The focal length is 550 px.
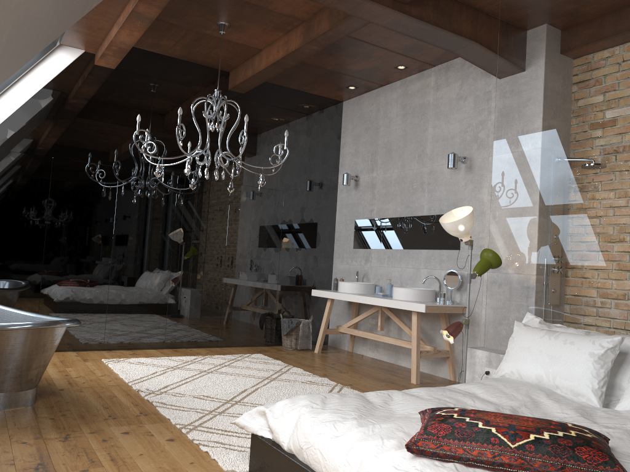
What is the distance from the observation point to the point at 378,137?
6.84 meters

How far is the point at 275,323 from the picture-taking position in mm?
6982

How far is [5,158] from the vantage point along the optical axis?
17.7 feet

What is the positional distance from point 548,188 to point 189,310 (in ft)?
13.6

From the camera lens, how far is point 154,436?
10.5 ft

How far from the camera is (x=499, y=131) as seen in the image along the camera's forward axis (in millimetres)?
4452

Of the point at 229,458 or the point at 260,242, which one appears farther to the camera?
the point at 260,242

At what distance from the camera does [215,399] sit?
13.4 ft

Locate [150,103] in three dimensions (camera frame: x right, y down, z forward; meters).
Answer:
(-1.86, -1.50, 6.17)

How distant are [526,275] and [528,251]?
19 cm

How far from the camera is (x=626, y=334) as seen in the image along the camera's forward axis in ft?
11.4

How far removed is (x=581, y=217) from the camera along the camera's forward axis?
379 cm

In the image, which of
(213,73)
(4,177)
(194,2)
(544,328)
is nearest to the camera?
(544,328)

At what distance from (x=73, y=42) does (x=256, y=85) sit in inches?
78.5

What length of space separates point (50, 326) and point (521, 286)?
3.32 m

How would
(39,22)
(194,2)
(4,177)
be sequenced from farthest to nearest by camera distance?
(4,177) > (194,2) > (39,22)

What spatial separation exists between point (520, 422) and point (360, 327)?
4849mm

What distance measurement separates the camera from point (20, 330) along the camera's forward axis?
3395 mm

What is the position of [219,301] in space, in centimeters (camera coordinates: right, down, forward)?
(-115, 79, 658)

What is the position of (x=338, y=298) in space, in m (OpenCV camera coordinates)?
(0.27, 0.72, 6.30)

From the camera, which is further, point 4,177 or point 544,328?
point 4,177

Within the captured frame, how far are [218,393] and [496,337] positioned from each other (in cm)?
222

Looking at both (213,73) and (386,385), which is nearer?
(386,385)
